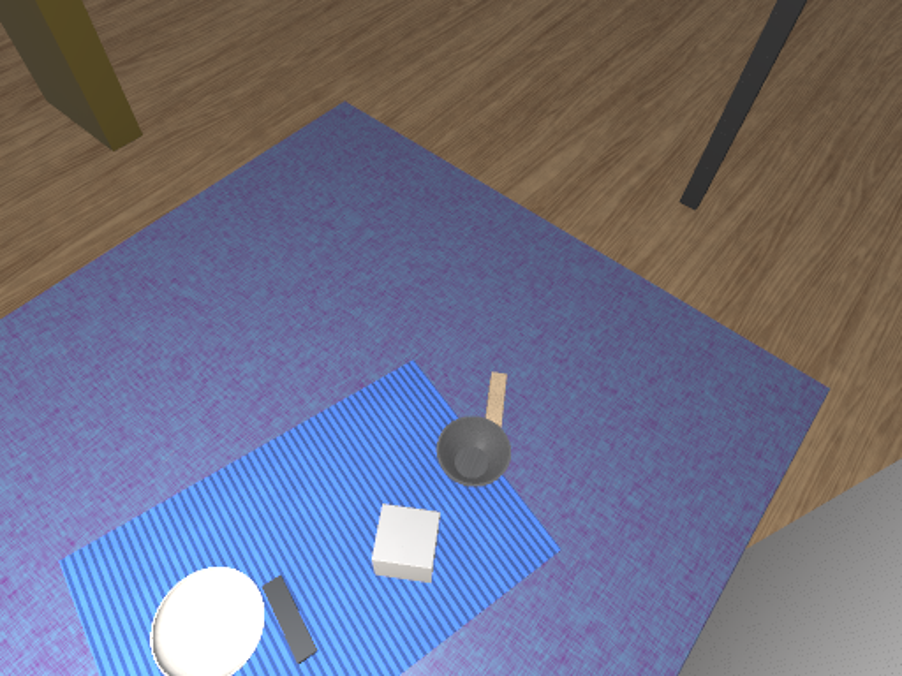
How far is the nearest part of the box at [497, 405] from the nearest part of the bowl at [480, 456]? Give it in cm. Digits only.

1

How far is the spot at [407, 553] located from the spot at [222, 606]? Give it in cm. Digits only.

22

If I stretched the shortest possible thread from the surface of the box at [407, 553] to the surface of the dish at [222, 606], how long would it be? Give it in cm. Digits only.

12

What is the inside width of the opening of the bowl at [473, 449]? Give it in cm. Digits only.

9

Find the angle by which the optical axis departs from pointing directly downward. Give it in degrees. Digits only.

34

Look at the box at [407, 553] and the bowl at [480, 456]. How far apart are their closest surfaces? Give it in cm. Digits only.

5

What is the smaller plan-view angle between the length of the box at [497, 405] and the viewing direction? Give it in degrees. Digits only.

4

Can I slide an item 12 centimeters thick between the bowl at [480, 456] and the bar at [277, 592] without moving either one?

Yes.

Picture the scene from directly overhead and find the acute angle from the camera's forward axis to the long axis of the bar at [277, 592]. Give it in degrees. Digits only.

37

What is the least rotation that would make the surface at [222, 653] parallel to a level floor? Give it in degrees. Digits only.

1

